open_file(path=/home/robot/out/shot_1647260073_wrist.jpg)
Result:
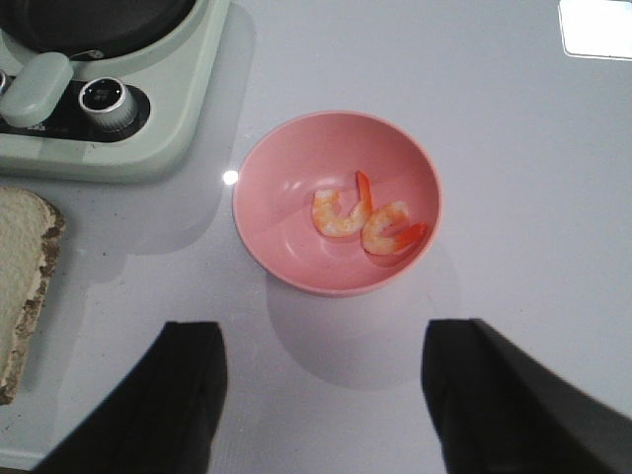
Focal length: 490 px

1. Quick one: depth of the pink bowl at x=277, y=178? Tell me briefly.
The depth is 13.7 in.
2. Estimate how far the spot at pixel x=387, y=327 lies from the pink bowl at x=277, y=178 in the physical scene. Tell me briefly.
Approximately 5.1 in.
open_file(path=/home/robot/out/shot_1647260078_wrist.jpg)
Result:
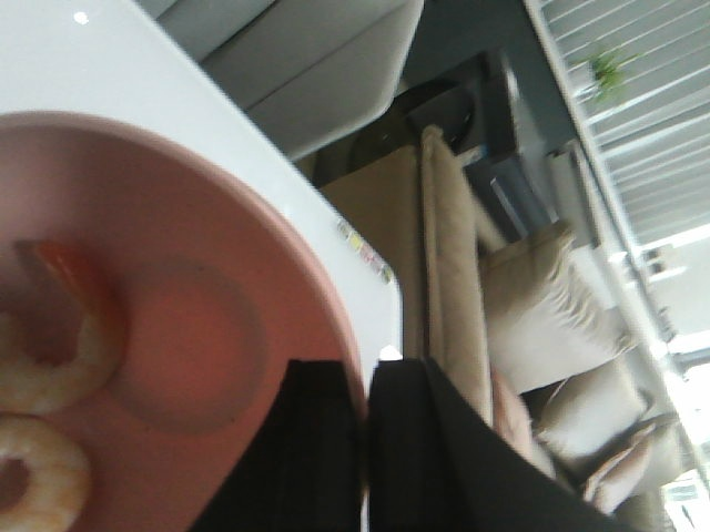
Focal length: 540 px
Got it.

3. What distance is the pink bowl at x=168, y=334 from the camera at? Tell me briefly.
Estimated at 6.9 in.
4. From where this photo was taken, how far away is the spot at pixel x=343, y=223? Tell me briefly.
About 29.7 in from the camera.
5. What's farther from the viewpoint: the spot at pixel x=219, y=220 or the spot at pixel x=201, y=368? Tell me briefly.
Farther: the spot at pixel x=201, y=368
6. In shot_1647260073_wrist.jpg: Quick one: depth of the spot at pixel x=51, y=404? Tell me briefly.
Estimated at 12.6 in.
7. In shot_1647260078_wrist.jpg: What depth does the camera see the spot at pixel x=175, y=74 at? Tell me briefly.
21.6 in or so.
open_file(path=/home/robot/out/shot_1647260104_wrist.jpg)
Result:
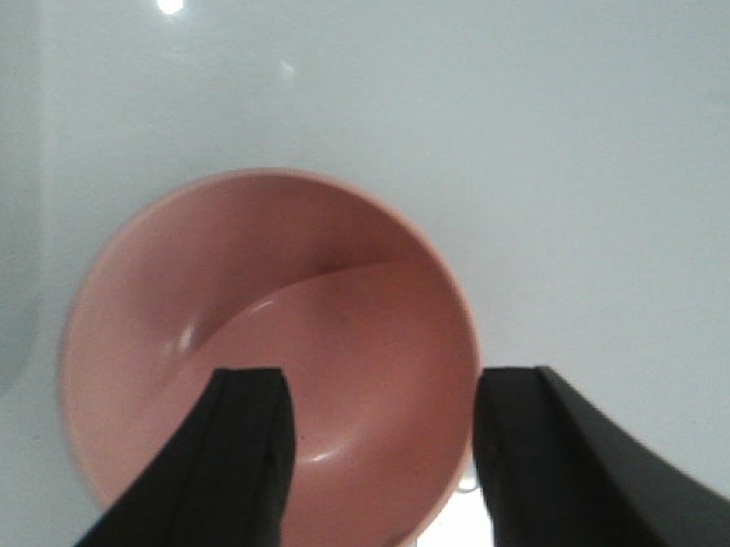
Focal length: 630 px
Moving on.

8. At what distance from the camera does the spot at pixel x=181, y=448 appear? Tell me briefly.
It's 3.6 in away.
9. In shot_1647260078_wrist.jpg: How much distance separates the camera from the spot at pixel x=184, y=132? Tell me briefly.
Maybe 21.0 in.
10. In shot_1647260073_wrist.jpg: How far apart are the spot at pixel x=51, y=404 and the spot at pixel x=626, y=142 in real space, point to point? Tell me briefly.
I get 18.3 in.
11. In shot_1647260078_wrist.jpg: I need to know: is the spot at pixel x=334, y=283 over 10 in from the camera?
Yes.
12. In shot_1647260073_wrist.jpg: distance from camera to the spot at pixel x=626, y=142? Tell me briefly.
15.4 in or so.
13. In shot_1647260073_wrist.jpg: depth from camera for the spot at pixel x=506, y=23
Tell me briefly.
Depth: 17.8 in.
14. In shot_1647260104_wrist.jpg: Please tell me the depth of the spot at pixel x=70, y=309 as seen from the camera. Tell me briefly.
Looks like 10.2 in.
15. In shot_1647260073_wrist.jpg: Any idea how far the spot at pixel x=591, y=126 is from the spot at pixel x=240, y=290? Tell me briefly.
My estimate is 12.2 in.
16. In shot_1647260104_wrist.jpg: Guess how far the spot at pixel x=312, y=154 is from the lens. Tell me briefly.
Maybe 10.3 in.
